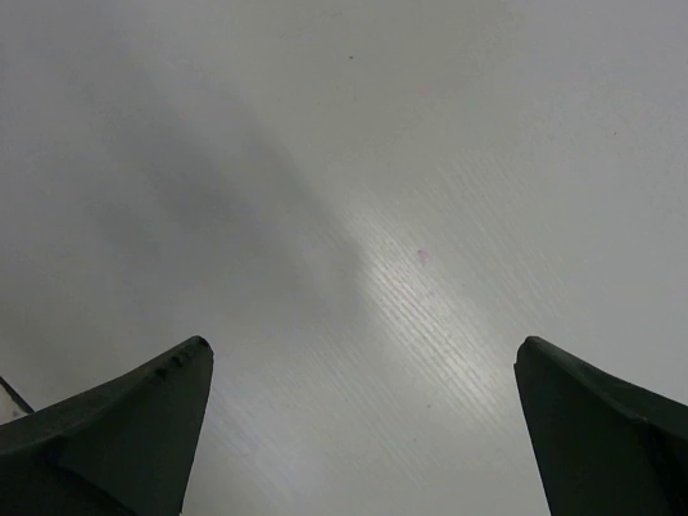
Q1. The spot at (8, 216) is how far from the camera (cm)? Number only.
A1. 32.4

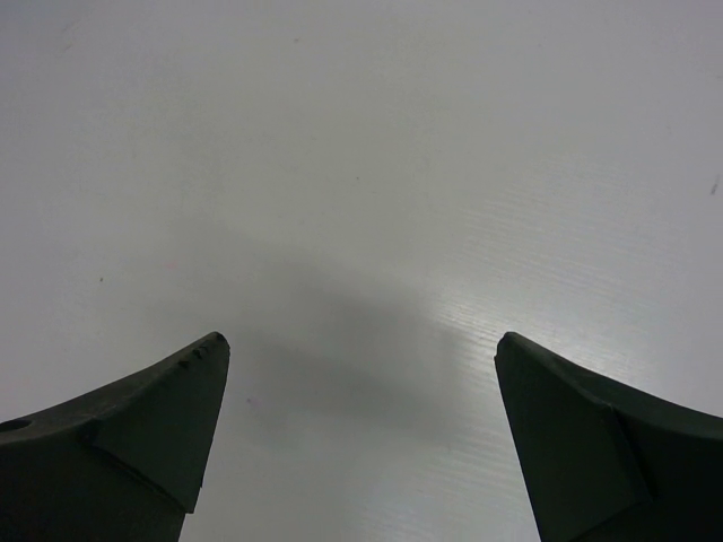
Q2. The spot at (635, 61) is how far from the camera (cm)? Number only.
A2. 29.1

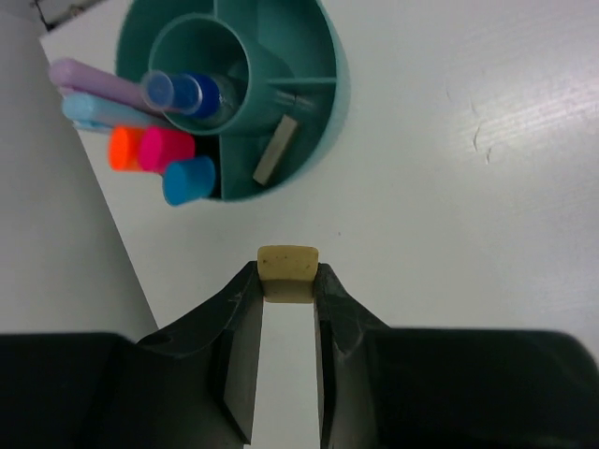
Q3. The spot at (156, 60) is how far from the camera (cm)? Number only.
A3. 22.2

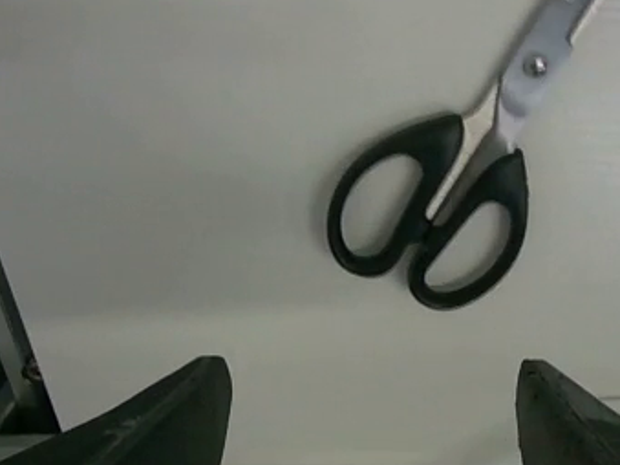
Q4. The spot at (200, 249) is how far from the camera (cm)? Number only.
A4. 25.3

